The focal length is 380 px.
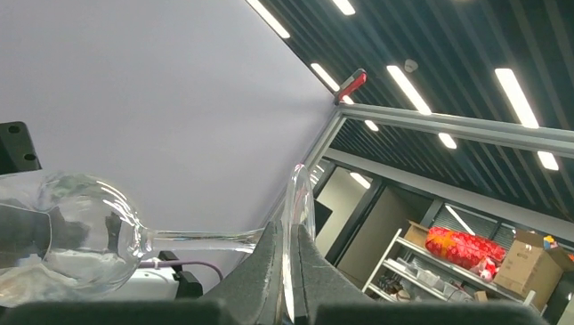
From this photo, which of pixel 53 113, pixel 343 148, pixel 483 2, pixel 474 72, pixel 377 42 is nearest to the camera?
pixel 53 113

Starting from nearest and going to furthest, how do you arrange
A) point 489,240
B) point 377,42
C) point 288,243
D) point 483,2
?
point 288,243, point 483,2, point 377,42, point 489,240

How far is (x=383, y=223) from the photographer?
16.424ft

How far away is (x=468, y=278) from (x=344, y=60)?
8.190 feet

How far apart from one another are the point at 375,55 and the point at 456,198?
227.5 centimetres

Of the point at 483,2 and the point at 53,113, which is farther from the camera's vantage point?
the point at 483,2

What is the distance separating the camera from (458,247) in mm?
3933

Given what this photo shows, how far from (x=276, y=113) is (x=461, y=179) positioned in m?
4.18

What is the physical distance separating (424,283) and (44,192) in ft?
14.57

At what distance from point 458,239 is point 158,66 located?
12.991ft

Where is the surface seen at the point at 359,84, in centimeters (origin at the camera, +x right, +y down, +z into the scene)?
(19.4, -21.0, 103.5)

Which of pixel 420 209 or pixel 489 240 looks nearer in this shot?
pixel 489 240

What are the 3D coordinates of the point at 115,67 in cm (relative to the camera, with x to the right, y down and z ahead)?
(-32.5, -17.9, 73.7)

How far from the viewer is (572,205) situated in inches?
142.53

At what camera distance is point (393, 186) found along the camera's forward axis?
17.011 feet

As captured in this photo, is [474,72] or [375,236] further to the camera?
[375,236]

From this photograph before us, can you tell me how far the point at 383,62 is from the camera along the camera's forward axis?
11.171 feet

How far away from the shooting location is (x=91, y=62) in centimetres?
71.4

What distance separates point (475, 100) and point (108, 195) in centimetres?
333.1

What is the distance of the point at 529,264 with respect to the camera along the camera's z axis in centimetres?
337.7

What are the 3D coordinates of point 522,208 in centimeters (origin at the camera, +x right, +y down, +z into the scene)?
(266.6, 52.3, 420.8)

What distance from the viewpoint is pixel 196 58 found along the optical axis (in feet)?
2.67

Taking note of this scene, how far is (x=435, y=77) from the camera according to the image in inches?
123.27
